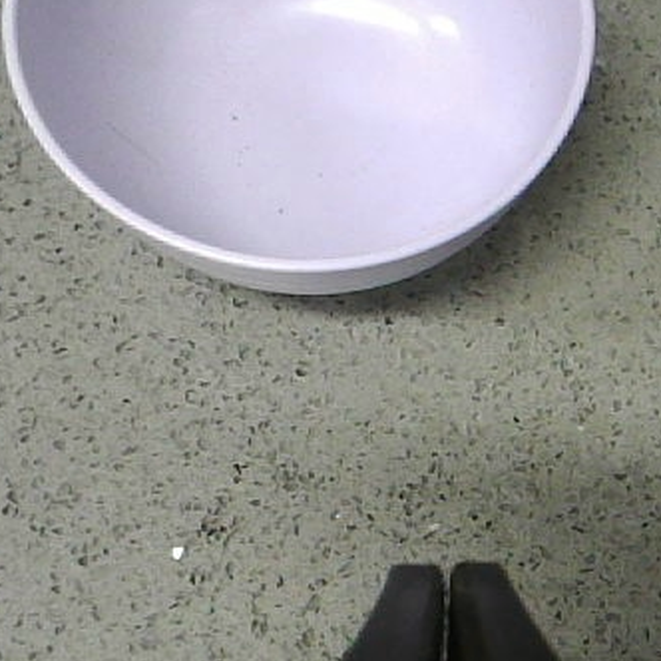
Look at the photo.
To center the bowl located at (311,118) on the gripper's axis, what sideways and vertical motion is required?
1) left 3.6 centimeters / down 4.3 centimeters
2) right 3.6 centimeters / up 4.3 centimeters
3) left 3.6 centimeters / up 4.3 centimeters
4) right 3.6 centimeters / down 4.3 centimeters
3)
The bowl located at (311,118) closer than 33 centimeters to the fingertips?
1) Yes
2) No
1)
